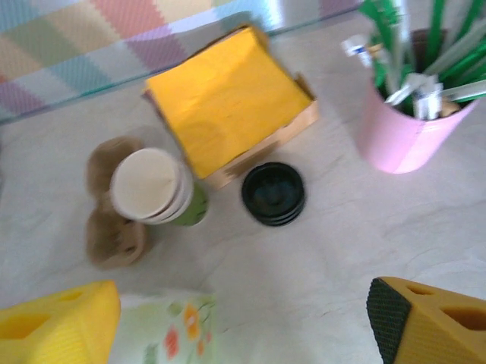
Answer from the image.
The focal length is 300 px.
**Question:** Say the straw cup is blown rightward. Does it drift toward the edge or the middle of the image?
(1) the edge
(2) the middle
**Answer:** 1

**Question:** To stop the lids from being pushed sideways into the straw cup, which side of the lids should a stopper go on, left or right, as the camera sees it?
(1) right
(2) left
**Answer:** 1

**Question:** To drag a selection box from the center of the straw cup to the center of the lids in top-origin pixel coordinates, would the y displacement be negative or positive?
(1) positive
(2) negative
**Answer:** 1

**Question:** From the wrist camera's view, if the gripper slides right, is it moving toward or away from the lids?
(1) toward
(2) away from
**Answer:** 1

